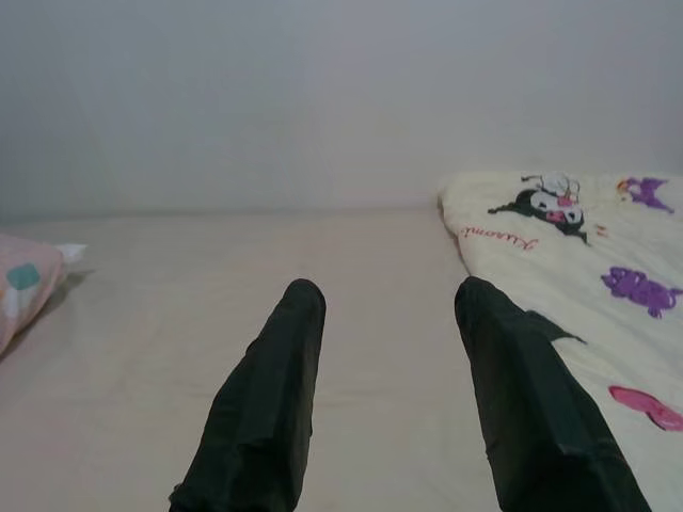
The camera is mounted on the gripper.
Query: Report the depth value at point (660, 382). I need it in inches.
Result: It's roughly 21.2 in from the lens.
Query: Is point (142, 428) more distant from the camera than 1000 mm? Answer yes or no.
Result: no
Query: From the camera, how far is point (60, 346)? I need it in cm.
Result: About 71.8 cm.
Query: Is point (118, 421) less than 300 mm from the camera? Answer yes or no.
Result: no
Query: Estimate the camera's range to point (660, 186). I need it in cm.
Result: Maybe 96.4 cm.
